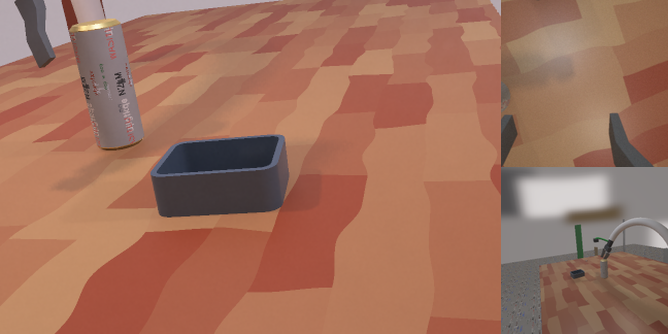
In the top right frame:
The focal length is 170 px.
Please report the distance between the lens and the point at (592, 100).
about 260 millimeters
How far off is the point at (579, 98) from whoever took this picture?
about 257 millimeters
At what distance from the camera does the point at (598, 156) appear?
about 267 millimeters
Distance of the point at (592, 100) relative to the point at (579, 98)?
about 22 millimeters
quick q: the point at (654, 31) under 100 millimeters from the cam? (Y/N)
N
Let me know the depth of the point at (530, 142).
about 253 millimeters
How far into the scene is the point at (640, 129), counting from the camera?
about 272 millimeters
